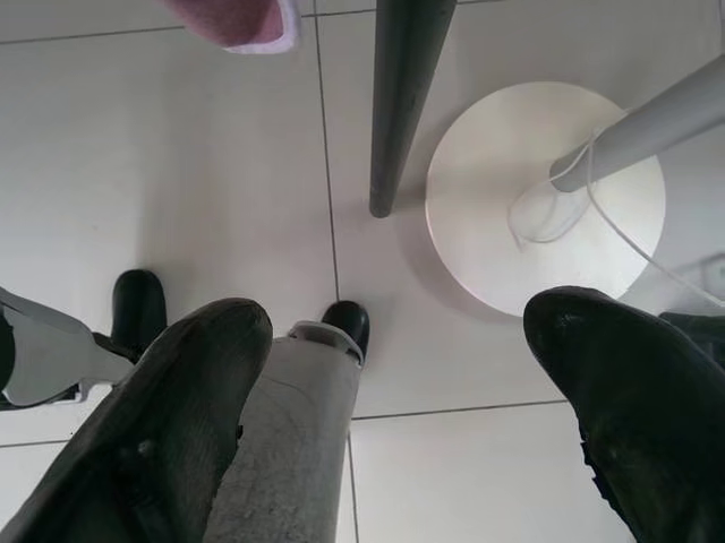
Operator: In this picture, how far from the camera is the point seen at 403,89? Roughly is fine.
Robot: 199mm
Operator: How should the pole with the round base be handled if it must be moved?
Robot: Carefully, keeping the white cord free.
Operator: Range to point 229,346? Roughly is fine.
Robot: 83mm
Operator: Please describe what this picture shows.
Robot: The picture shows a downward view of a pale tiled floor, with two dark gripper fingers in the foreground, a round white base supporting a grey pole, a dark pole, and part of a pink object at the top edge.
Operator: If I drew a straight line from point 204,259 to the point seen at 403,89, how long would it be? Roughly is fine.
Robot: 497mm
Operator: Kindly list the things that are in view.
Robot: In view are two dark gripper fingers, a tiled floor, a round white base with a grey pole, a white cord, a dark pole, grey tubular parts with black ends, and part of a pink object with a pale edge.
